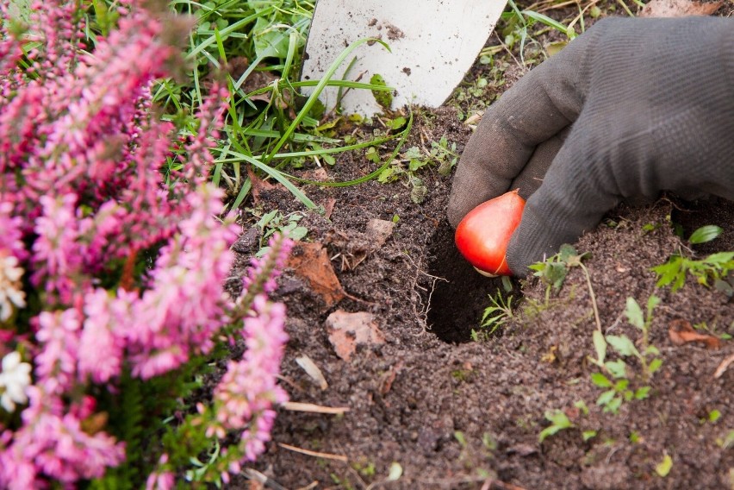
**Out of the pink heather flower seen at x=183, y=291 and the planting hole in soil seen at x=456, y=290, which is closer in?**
The pink heather flower.

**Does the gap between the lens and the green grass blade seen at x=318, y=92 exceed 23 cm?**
Yes.

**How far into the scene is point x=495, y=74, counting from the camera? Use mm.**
535 mm.

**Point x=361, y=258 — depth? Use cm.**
44.3 cm.

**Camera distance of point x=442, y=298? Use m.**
0.486 m.

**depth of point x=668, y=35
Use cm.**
39.8 cm.

